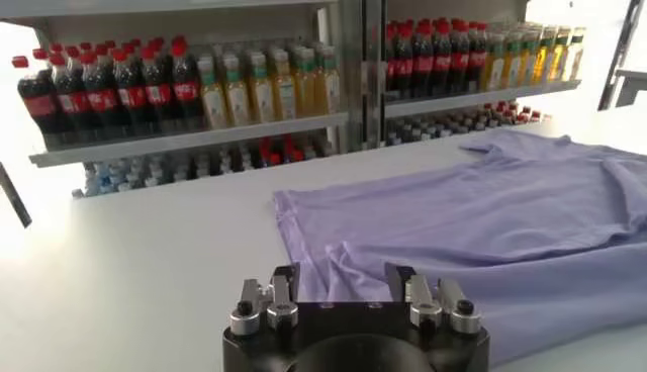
- Locate the shirt and estimate the distance from the camera (cm).
- column 485, row 213, 38.3 centimeters
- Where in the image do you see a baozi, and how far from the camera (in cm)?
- Can't see any baozi.
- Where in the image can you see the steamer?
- Not in the image.
